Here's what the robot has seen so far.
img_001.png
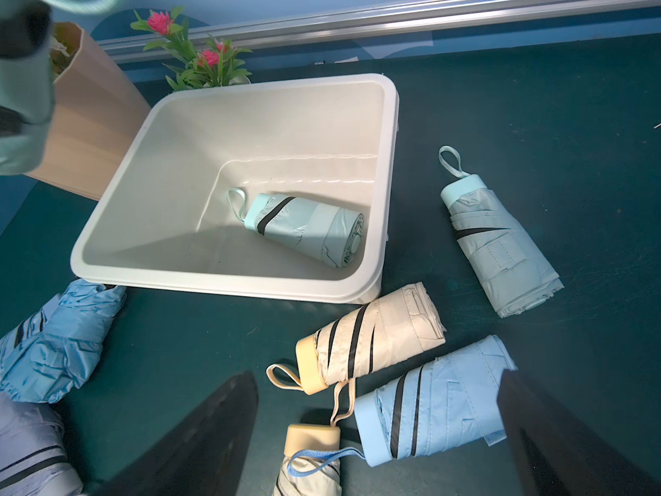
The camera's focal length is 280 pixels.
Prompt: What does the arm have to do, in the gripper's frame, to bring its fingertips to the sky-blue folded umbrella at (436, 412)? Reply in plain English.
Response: It needs 5.8 cm right, 16.4 cm down and 10.2 cm forward.

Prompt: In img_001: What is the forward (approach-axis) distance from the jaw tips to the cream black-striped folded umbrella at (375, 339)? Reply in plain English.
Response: Roughly 15.1 cm.

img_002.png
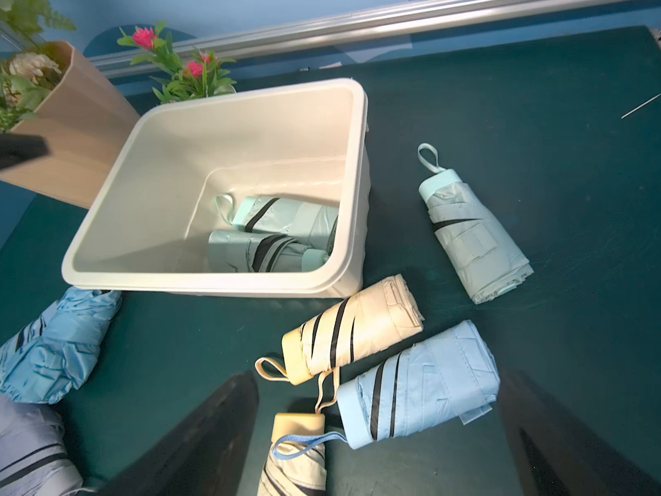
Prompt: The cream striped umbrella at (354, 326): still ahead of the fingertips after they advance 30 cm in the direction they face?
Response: No.

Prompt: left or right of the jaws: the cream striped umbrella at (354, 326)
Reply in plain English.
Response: Left, judging by the image.

